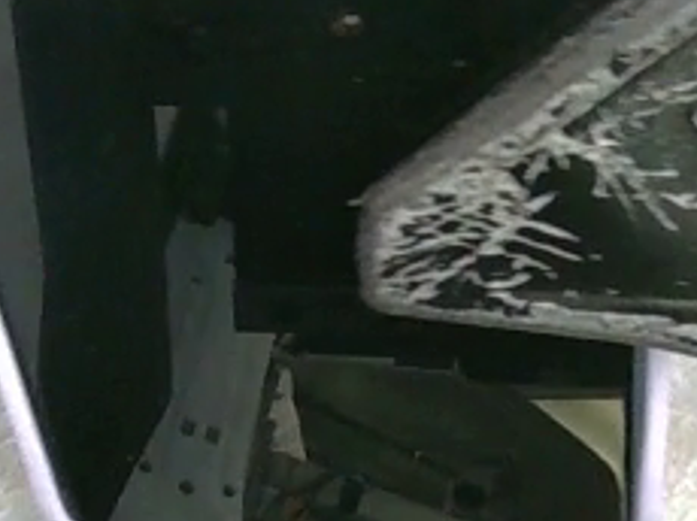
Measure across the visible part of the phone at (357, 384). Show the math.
Physical size ≈ 7.5 cm
Edge pixels: (2, 392), (662, 378)
Size in the image = √((662 − 2)² + (392 − 378)²) = 660 px
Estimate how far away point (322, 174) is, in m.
0.12
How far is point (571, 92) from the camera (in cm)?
10.6
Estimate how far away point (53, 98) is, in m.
0.12
